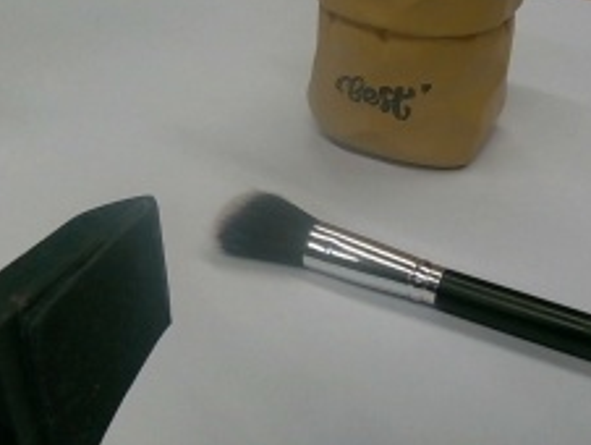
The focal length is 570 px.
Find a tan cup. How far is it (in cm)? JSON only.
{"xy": [414, 32], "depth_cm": 19.4}
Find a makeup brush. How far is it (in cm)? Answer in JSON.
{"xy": [268, 231], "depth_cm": 18.6}
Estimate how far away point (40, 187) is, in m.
0.23
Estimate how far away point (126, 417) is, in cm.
14.9
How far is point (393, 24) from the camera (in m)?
0.19
